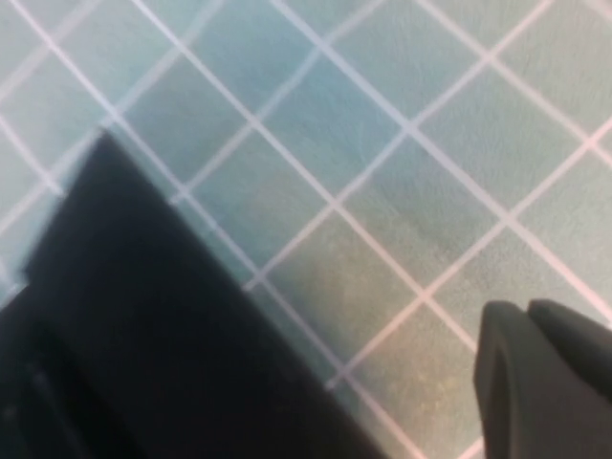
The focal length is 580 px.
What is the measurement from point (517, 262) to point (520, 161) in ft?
0.13

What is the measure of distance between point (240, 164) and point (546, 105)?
0.12 metres

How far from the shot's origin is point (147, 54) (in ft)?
0.87

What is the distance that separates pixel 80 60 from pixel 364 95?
134 millimetres

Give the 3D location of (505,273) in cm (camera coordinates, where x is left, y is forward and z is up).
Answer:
(-7.3, 21.2, -1.1)

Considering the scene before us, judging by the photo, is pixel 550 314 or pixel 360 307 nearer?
pixel 550 314

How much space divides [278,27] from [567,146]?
5.07 inches

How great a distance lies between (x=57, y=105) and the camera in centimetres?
26.8

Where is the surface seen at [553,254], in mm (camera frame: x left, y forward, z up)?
(-89, 209, -5)

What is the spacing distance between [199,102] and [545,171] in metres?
0.15

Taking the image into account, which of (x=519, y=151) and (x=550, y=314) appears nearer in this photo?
(x=550, y=314)

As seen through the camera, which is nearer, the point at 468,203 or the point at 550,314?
the point at 550,314

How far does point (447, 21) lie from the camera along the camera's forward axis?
0.24 meters

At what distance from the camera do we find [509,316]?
10.5 cm

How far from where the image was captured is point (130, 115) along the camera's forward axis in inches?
10.24

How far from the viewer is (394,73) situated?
0.24m

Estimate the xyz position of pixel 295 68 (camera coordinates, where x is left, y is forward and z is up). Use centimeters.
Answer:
(0.4, 25.0, 7.5)

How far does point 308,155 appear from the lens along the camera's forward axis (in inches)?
9.53

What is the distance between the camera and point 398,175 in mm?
232

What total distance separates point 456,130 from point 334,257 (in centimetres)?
7.0

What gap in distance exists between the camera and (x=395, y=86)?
0.24 m
